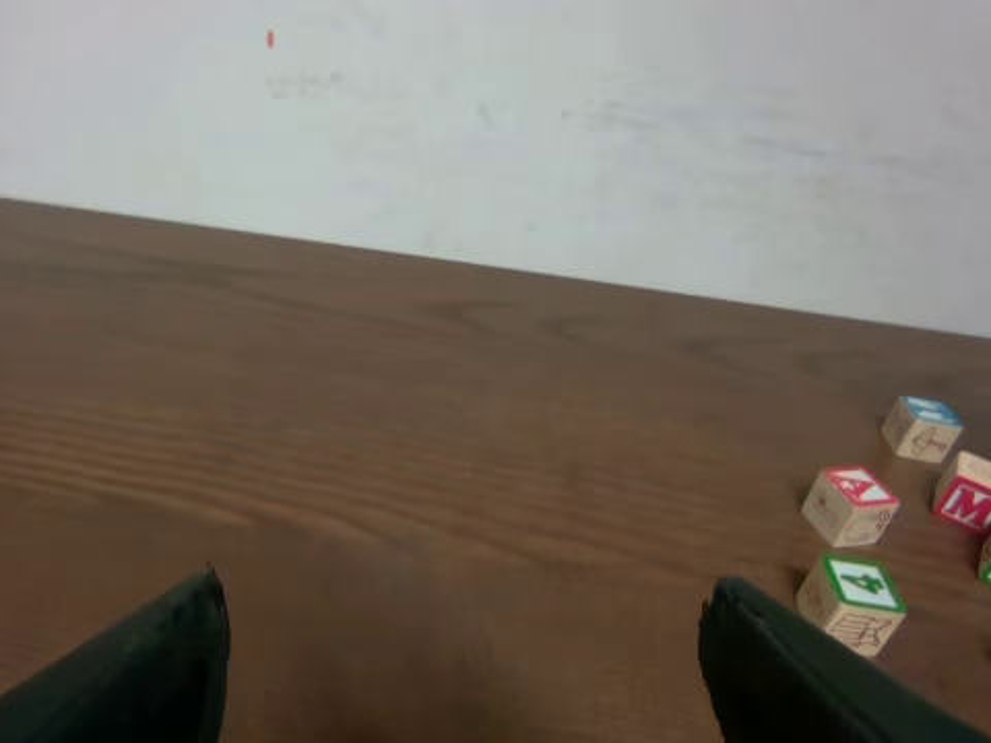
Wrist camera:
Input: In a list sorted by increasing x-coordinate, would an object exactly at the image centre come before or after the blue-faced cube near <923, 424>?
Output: before
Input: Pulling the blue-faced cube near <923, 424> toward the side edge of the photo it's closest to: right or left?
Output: right
